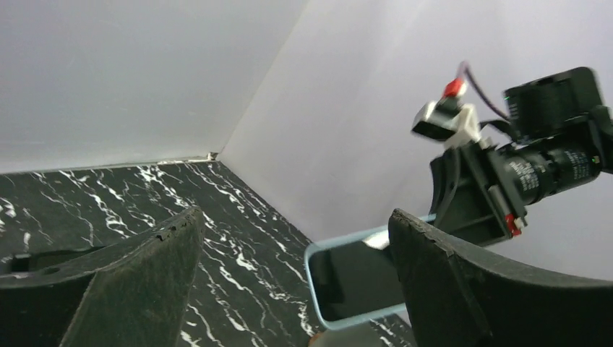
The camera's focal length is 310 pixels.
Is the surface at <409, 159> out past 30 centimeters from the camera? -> yes
